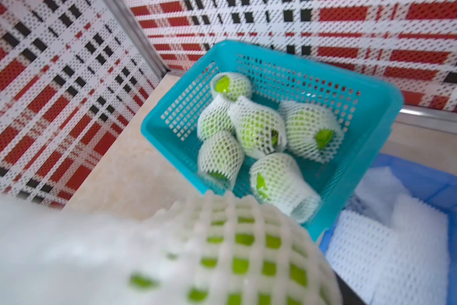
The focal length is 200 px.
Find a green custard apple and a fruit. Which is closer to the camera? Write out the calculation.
Green custard apple: at (312, 125), depth ≈ 31.1 cm
Fruit: at (230, 85), depth ≈ 40.1 cm
Depths: 31.1 < 40.1
Answer: green custard apple
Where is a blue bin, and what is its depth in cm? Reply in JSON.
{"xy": [455, 196], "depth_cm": 23.7}
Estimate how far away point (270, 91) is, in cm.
42.5
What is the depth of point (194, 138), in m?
0.459
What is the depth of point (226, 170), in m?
0.321
